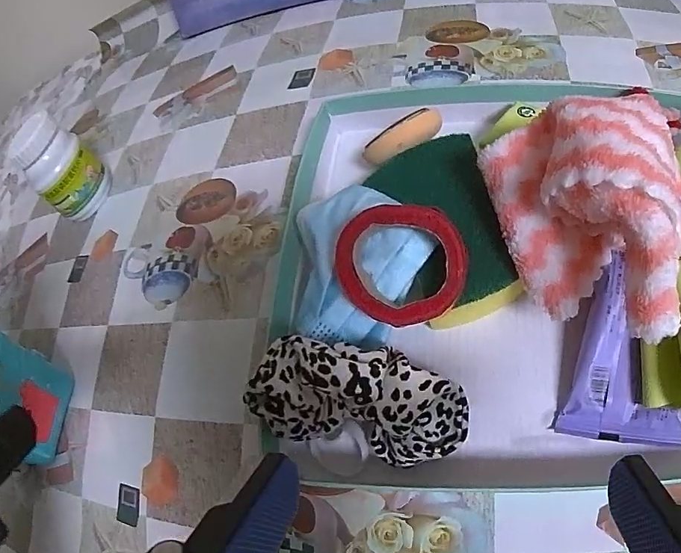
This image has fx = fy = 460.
[INFO] distance from camera to point (141, 60): 51.6 cm.
[INFO] point (558, 276) z distance from camera: 17.7 cm.
[INFO] point-to-point distance point (122, 291)–point (141, 60): 36.4 cm.
[INFO] nearer the camera, point (525, 128) or point (122, 291): Point (525, 128).
[INFO] point (579, 378) range from camera: 18.4 cm.
